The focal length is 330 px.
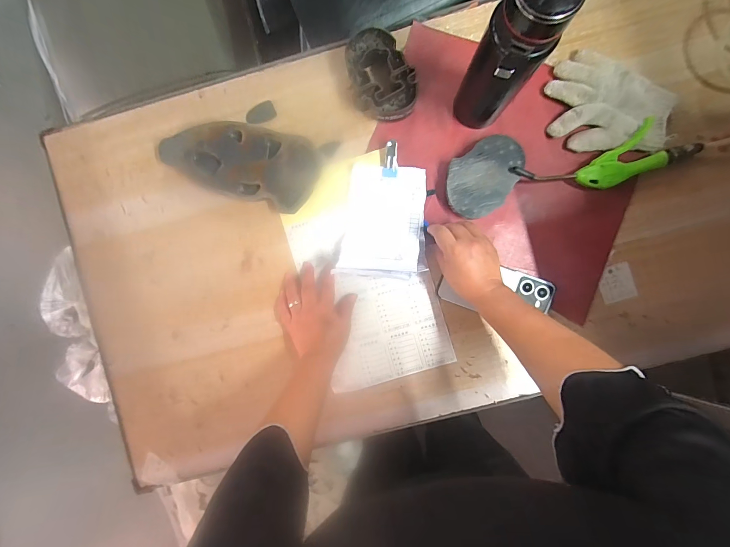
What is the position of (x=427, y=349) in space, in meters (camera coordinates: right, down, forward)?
(0.098, 0.120, 0.521)

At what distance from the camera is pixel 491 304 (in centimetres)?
41.7

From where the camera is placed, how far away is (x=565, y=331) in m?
0.368

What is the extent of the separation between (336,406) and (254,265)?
10.27 inches

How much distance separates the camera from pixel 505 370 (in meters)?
0.520

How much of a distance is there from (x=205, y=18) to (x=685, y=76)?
1.092 meters

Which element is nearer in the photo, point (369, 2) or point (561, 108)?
point (561, 108)

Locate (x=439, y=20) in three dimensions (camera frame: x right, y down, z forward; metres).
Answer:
(0.116, -0.395, 0.516)

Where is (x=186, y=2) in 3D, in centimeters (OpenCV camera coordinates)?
(-49.2, -74.5, 91.1)

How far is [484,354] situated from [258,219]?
416 millimetres

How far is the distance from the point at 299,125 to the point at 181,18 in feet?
2.412

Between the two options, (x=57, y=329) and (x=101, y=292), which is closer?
(x=101, y=292)

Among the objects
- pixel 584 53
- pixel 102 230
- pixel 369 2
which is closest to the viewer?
pixel 584 53

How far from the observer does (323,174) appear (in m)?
0.513

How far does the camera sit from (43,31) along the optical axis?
0.948 m

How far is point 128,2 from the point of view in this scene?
910 mm

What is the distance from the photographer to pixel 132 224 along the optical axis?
21.58 inches

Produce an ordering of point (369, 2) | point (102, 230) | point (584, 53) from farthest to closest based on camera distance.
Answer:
1. point (369, 2)
2. point (102, 230)
3. point (584, 53)

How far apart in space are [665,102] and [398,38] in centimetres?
40.9

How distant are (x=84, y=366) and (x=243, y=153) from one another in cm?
58.2

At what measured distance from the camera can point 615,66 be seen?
49.8 centimetres

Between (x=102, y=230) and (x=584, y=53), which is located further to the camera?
(x=102, y=230)

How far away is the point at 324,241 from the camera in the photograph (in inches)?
20.93
